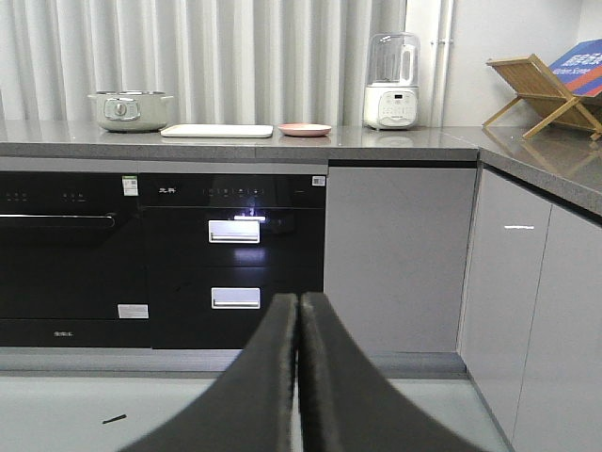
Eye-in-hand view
The depth of the point at [13, 168] is 1.44 m.
Relative to the camera, the point at [151, 103] sits at a depth of 1.63 m.
In the real scene, the point at [535, 181] and the point at [13, 168] are separated by 1.47 m, point to point.
The point at [258, 350] has a depth from the camera of 0.09 m.
